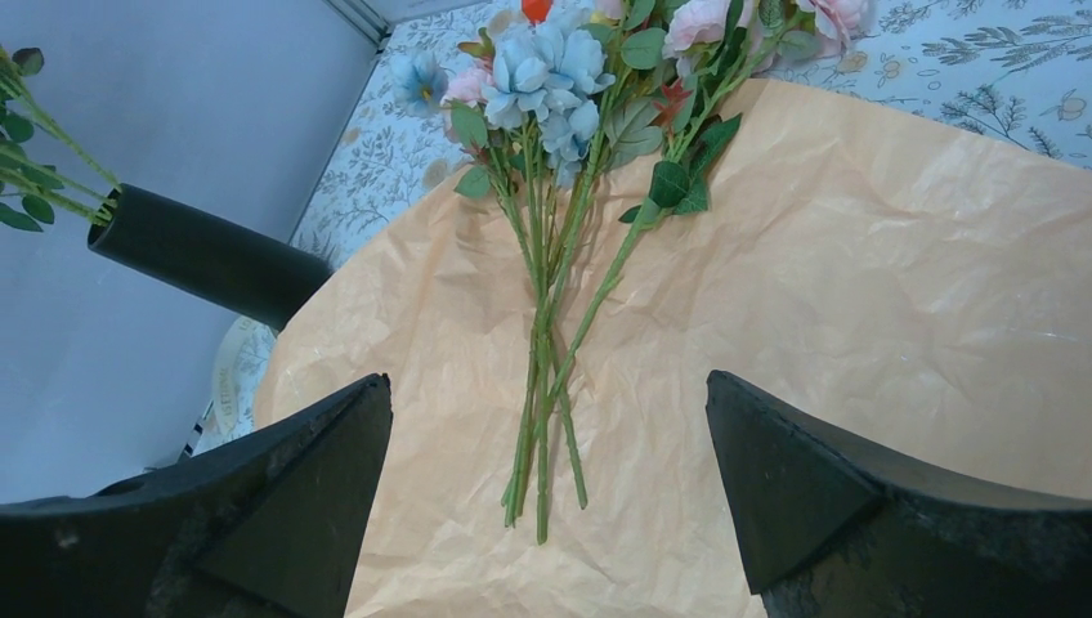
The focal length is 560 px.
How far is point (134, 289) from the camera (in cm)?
71.0
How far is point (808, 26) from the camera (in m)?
0.362
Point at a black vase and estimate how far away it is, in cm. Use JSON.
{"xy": [175, 243], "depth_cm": 52.9}
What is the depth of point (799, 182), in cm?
33.4
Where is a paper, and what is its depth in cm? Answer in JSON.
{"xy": [873, 283], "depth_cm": 29.2}
